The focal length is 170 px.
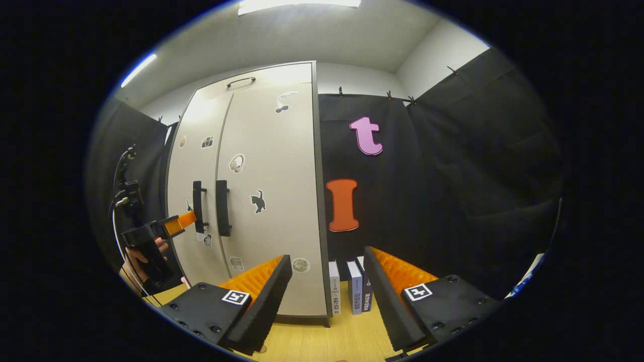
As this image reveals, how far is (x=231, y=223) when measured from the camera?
0.338 m

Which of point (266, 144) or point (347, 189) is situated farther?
point (347, 189)

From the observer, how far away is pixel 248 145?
36.6cm

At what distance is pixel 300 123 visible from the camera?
38.0cm

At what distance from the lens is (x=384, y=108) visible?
2.993 feet

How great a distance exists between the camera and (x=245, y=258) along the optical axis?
33.0cm

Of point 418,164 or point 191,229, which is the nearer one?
point 191,229

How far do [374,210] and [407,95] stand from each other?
154.9cm

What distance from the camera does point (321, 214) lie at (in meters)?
0.354

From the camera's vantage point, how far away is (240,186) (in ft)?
1.152

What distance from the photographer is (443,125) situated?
2.322 ft

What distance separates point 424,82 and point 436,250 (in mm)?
1710

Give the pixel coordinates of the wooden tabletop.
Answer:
[327,342]

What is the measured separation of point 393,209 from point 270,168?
0.726 m

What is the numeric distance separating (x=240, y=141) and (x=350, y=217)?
2.172 feet

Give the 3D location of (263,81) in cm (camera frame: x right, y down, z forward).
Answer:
(-19.9, -39.4, 40.9)

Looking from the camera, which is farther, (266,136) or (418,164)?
(418,164)

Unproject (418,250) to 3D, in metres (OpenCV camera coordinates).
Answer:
(0.600, 0.467, 0.798)
